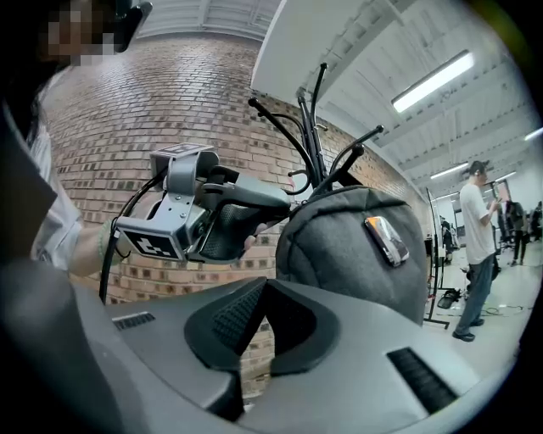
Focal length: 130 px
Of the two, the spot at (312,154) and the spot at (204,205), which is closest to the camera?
The spot at (204,205)

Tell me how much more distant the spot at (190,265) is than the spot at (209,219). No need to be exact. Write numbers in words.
Thirty-four centimetres

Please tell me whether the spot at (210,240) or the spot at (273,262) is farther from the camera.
The spot at (273,262)

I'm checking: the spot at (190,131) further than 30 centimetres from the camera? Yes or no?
Yes

